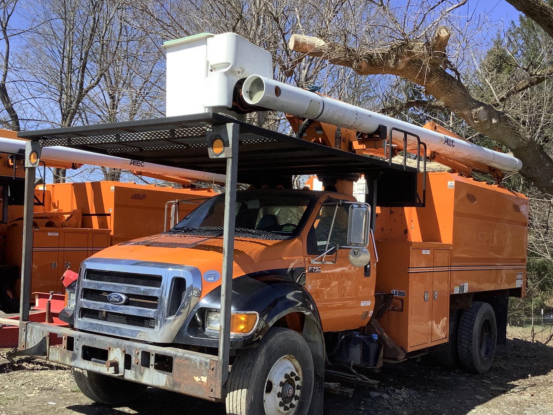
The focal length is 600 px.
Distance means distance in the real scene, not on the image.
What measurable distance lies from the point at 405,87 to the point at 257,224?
9927 mm

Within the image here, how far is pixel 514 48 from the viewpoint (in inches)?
582

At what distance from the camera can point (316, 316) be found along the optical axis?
548 cm

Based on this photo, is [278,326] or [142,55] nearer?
[278,326]

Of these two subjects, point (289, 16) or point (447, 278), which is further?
point (289, 16)

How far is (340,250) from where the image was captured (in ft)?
19.9

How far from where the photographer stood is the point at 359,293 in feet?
20.8

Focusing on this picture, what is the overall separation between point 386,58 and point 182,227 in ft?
16.6

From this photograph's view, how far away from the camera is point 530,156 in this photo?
10.6m

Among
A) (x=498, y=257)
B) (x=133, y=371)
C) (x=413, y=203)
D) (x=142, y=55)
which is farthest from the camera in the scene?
(x=142, y=55)

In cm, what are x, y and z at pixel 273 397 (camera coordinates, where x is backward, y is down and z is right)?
(-490, 158, -2)

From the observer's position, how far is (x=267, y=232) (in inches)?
231

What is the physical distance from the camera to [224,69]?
5558 millimetres

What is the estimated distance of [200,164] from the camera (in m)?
7.63

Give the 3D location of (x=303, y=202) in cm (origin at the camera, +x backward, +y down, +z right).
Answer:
(-614, -5, 28)

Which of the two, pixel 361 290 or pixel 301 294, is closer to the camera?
pixel 301 294

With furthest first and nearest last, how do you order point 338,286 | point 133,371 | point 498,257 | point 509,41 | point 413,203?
point 509,41 → point 498,257 → point 413,203 → point 338,286 → point 133,371

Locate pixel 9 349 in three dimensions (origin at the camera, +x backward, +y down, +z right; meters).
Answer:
(-8.26, 1.98, -3.73)

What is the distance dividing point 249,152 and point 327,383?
2537 mm

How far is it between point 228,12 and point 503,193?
7.45 m

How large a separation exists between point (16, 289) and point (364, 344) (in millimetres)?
6310

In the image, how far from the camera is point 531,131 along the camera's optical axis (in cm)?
1381

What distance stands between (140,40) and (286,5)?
15.0ft
